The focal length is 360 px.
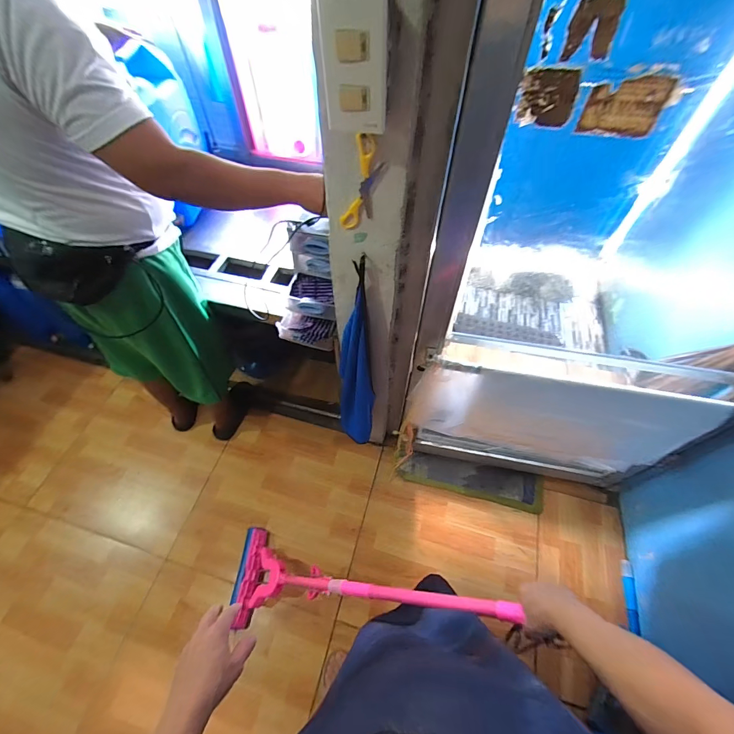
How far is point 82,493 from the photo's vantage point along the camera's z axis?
1447 millimetres

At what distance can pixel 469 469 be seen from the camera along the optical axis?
1.472 m

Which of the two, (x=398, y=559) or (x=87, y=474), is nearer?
(x=398, y=559)

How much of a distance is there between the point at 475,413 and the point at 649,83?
2.543ft

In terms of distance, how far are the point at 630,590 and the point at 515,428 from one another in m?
0.776

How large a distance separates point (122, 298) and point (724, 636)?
175.2 cm

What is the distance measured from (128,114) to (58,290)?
1.425 feet

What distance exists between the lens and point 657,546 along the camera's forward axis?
1.177 m

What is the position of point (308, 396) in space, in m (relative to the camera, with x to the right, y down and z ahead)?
(-0.273, 0.140, 1.656)

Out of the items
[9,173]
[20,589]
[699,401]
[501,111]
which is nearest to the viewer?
[501,111]

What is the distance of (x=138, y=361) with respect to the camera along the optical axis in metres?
1.133

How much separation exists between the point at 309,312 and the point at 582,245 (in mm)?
606

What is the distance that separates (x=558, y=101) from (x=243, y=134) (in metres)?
1.388

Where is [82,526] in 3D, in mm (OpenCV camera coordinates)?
(-1102, 618, 1375)

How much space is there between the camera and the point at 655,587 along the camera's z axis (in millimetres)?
1163

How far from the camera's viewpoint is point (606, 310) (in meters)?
1.962

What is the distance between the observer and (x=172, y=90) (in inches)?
42.98

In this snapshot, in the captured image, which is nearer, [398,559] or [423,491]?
[398,559]

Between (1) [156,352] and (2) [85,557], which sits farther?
(2) [85,557]

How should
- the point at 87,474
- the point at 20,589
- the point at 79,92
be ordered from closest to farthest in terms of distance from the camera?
the point at 79,92, the point at 20,589, the point at 87,474

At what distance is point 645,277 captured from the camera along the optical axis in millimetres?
1711

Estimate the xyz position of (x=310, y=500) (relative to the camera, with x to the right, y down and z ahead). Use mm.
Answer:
(-221, 518, 1382)

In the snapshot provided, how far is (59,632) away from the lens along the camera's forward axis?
116.4 centimetres
